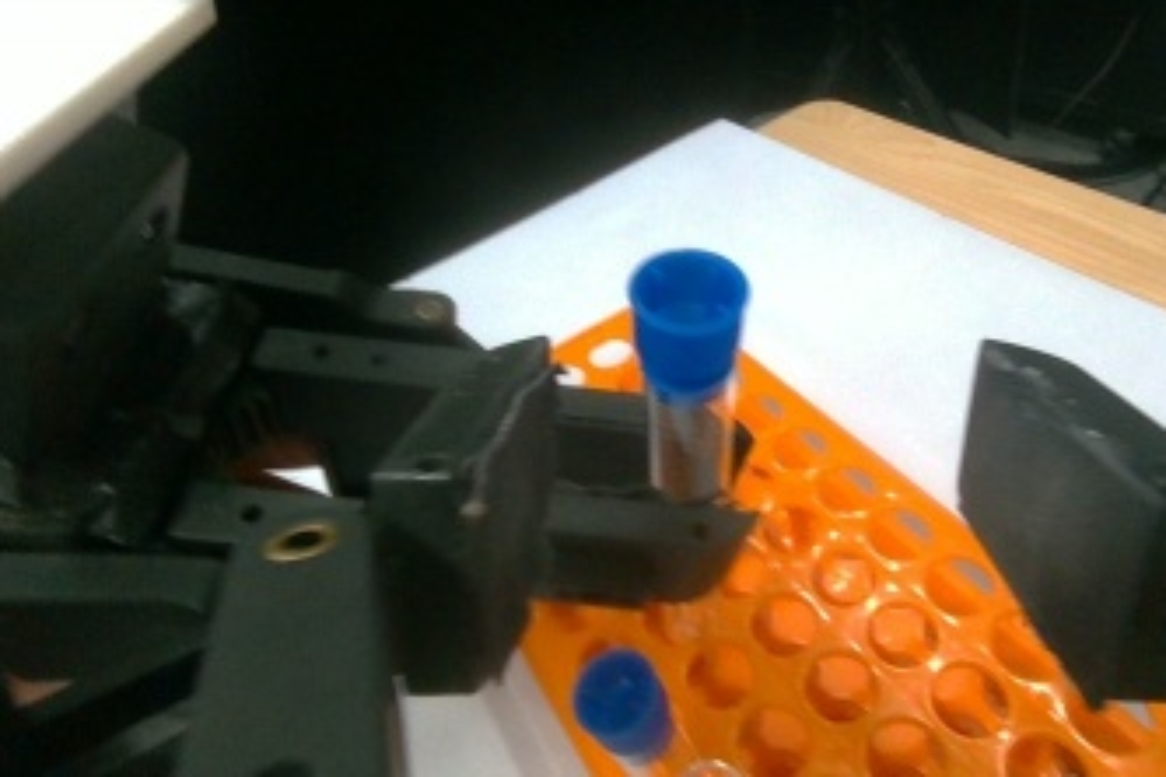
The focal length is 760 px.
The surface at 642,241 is 0 mm above the tabletop.
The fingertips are 163 mm off the tabletop.
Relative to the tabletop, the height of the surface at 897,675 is 47 mm.
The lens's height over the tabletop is 245 mm.
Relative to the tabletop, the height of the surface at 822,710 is 46 mm.
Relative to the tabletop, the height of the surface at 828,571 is 46 mm.
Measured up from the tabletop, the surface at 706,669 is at 46 mm.
